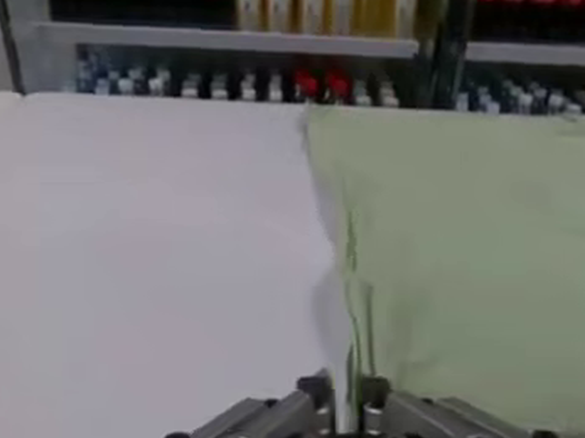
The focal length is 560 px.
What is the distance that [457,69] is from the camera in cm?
130.0

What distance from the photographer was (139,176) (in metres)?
0.520

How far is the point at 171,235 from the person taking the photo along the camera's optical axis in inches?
17.41

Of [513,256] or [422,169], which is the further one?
[422,169]

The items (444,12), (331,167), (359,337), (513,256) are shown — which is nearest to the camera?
(359,337)

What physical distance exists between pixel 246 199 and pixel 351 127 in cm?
20.2

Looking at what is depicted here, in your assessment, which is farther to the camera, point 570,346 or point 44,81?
point 44,81

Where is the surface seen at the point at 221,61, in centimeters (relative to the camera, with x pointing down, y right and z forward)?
(-43.9, -19.6, 159.3)

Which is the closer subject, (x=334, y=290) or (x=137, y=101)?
(x=334, y=290)

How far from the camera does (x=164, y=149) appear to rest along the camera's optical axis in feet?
1.858

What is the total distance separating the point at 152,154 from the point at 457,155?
12.45 inches

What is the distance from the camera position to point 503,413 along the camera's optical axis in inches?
12.03

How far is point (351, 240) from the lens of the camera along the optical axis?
1.464 ft

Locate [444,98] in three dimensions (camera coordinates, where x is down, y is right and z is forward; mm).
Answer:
(-288, 366, 1342)

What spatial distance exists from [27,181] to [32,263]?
12.6cm

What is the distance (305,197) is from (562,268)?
22.0cm

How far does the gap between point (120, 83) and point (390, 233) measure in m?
1.116

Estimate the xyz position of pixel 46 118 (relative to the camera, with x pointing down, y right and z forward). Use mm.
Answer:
(-107, -264, 610)

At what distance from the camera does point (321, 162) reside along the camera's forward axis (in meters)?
0.559

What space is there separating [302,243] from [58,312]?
184mm

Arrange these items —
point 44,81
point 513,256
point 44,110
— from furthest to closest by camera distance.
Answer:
point 44,81 → point 44,110 → point 513,256

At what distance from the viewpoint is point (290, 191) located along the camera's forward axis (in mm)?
512

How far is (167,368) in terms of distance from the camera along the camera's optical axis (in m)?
0.328
